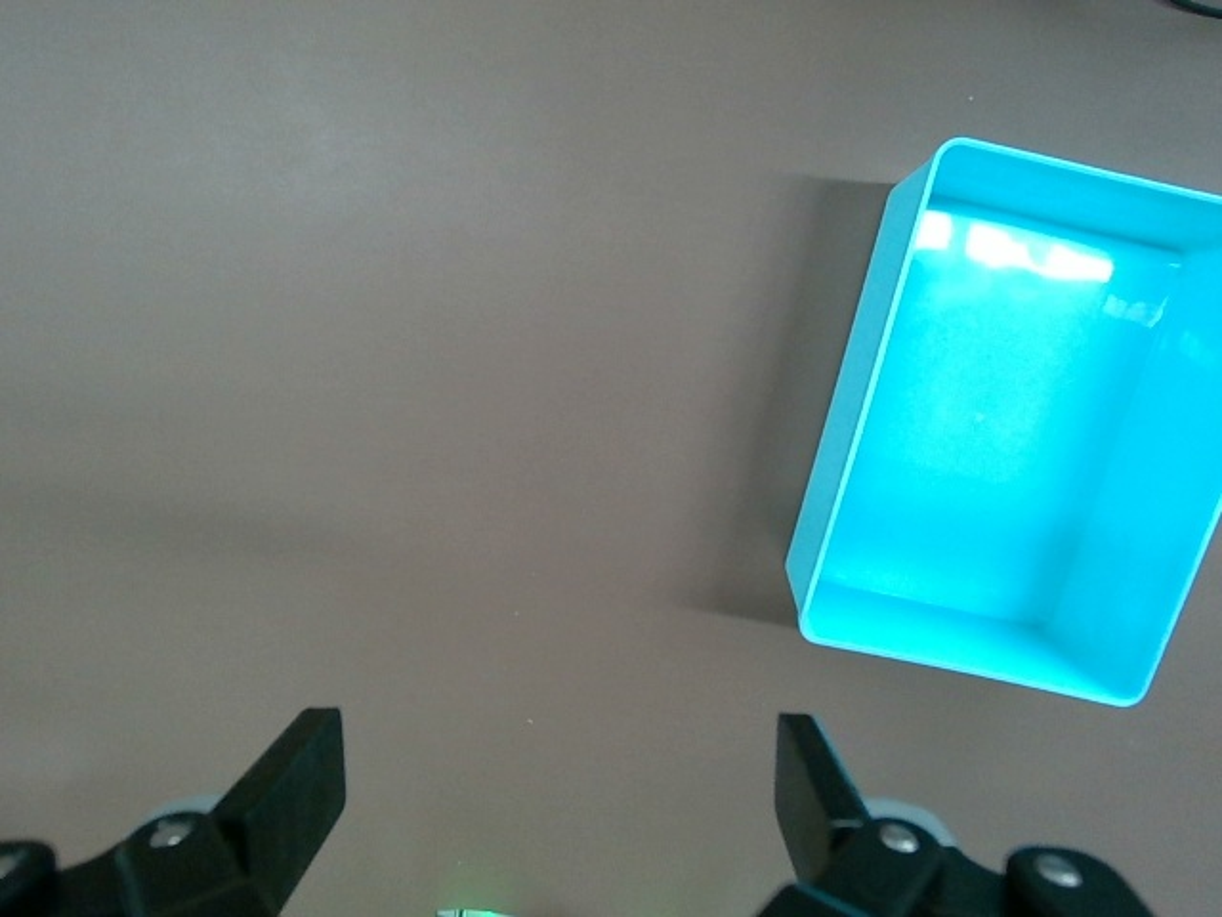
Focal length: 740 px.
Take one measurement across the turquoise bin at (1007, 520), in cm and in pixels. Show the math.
Physical size ≈ 31.8 cm
Edge pixels: (971, 673), (1088, 166)
Size in pixels = √((1088 − 971)² + (673 − 166)²) = 520 px
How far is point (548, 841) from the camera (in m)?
0.641
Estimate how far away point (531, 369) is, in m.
0.553
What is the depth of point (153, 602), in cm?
59.9
